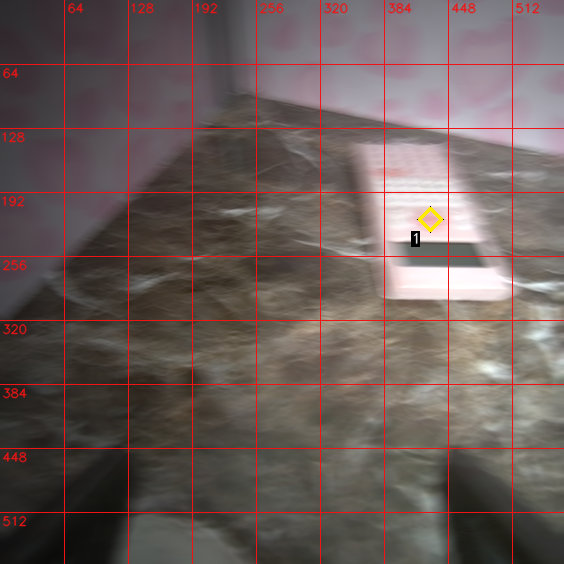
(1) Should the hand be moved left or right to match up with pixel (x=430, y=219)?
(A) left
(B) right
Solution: (B)
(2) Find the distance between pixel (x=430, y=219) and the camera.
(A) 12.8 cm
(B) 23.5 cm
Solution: (B)
